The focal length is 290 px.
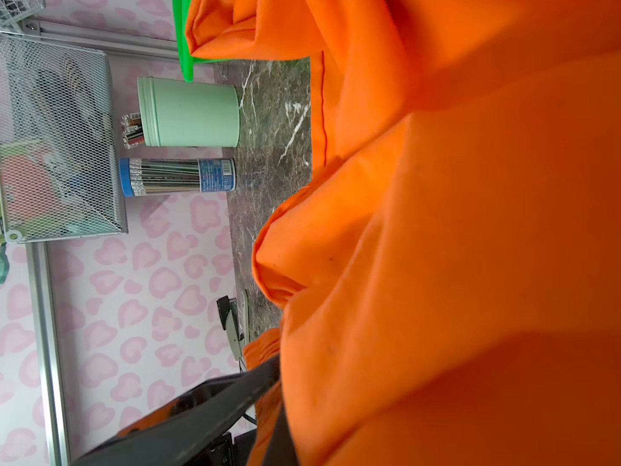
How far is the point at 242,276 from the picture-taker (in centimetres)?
66.2

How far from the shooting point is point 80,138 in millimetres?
562

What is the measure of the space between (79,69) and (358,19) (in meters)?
0.681

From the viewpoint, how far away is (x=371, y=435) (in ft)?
0.197

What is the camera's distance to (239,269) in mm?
681

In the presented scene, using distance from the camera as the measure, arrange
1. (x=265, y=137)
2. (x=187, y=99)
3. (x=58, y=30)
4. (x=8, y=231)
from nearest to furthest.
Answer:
(x=265, y=137)
(x=187, y=99)
(x=8, y=231)
(x=58, y=30)

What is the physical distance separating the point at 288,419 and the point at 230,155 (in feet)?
2.004

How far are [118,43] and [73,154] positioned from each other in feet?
0.857

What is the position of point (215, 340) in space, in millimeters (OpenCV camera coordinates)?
(-259, 272, 787)

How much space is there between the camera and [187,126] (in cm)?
49.7

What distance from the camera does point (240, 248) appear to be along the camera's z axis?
0.651 m

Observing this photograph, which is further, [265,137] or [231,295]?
[231,295]

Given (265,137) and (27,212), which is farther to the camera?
(27,212)

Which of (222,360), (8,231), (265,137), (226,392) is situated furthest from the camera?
(222,360)

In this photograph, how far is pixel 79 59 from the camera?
562 mm

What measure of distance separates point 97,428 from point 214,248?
0.468m

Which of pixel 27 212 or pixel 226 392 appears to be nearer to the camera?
pixel 226 392

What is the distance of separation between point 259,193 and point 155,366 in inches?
21.98

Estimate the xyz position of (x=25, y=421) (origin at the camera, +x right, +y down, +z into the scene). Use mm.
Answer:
(-607, 373, 614)

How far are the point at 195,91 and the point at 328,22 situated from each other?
0.417 metres

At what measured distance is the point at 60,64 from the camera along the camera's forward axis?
550mm

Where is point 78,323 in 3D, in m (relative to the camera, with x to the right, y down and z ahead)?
(-0.528, 0.191, 0.654)

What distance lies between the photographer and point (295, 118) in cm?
30.1
